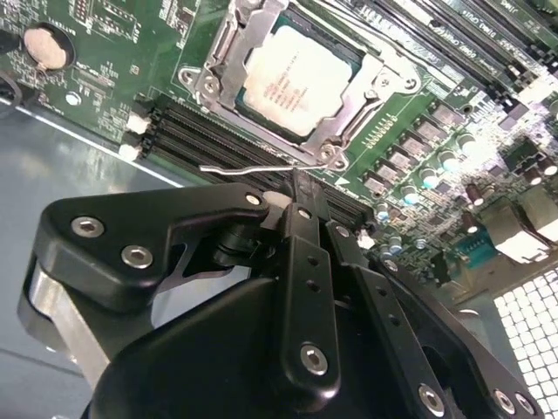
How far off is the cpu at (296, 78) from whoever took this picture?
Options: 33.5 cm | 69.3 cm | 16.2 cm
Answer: 16.2 cm
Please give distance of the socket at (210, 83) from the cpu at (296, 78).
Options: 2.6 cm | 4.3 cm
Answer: 4.3 cm
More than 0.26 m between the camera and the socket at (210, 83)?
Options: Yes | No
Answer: No
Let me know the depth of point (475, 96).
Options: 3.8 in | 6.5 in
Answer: 6.5 in
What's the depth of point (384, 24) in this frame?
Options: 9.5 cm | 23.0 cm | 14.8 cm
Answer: 14.8 cm
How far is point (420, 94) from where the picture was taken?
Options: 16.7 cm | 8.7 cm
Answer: 16.7 cm
